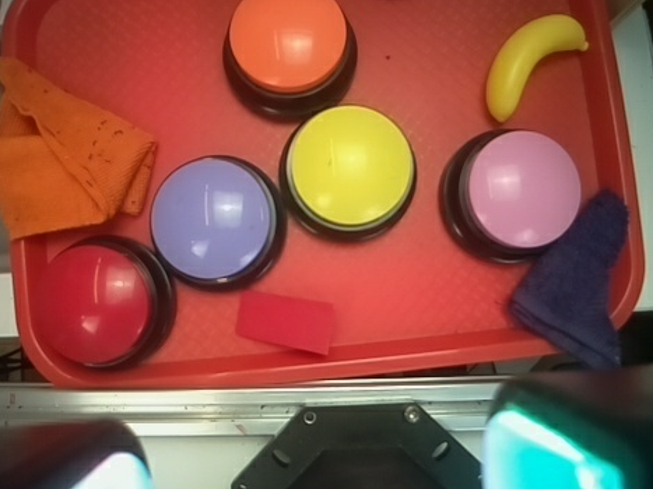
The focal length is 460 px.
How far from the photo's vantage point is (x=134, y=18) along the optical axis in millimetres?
319

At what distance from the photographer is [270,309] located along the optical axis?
288 mm

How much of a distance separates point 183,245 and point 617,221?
0.891 feet

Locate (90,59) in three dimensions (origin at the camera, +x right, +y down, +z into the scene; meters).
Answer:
(-0.161, -0.127, 0.315)

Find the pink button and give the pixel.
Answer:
(522, 190)

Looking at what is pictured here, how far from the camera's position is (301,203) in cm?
28.0

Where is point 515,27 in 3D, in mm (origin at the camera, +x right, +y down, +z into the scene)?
(131, -152, 324)

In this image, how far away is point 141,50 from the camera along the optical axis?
316 millimetres

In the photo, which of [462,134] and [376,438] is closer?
[376,438]

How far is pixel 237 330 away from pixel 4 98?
0.713ft

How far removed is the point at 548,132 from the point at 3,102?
366 mm

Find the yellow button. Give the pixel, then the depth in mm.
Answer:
(348,166), 275 mm

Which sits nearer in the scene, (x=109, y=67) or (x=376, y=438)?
(x=376, y=438)

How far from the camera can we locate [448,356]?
288 mm

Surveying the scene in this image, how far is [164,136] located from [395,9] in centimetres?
17.9

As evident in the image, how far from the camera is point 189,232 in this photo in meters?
0.27

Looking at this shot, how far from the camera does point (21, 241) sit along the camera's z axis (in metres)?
0.29

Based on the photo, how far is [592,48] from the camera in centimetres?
31.3

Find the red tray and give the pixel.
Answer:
[457, 327]
